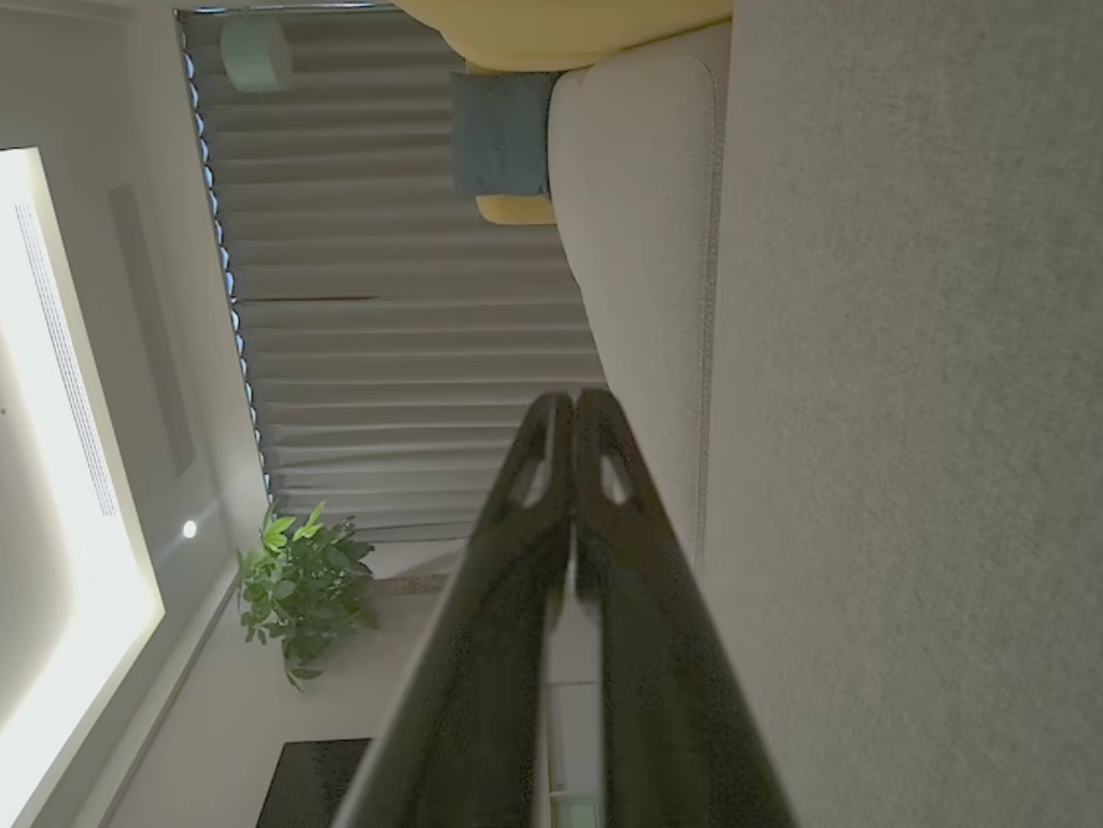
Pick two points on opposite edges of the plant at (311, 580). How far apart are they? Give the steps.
Real size ≈ 73.2 cm
Edge pixels: (246, 636), (357, 541)
Apparent size = √((357 − 246)² + (636 − 541)²) = 146 px
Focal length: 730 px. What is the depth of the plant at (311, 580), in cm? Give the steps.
Distance from the camera = focal length × real size / apparent size = 730 × 73.2 / 146 = 366.0 cm
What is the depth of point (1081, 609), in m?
0.150
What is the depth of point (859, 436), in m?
0.233
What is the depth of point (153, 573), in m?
3.547
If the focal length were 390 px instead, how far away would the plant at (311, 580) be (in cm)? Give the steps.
Distance from the camera = focal length × real size / apparent size = 390 × 73.2 / 146 = 195.5 cm
